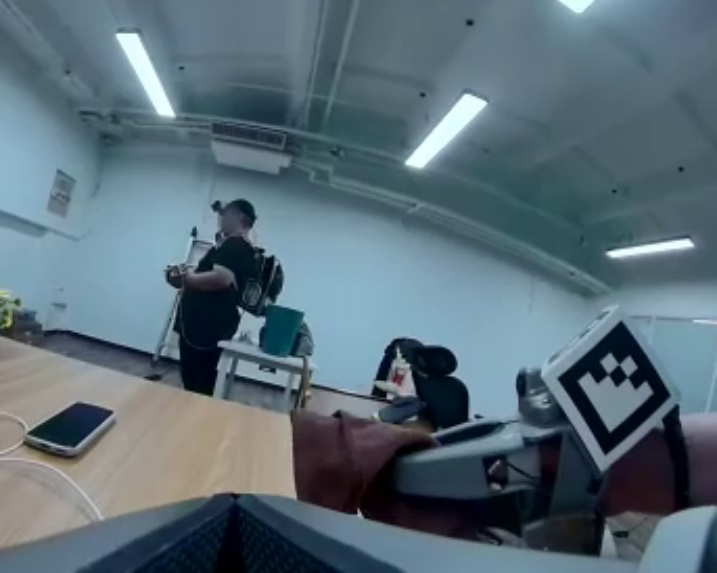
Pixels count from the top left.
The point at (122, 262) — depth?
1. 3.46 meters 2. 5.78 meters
1.
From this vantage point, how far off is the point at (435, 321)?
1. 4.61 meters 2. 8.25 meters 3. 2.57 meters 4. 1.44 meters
1.
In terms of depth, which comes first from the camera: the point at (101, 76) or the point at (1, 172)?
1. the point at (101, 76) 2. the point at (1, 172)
2.
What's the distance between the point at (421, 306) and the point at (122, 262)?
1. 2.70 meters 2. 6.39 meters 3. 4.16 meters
3.
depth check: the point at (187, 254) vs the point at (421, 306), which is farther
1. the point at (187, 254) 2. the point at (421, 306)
2.
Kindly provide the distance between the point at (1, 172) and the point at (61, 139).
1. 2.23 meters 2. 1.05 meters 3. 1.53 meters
2.
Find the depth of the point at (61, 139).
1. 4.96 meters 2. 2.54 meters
2.
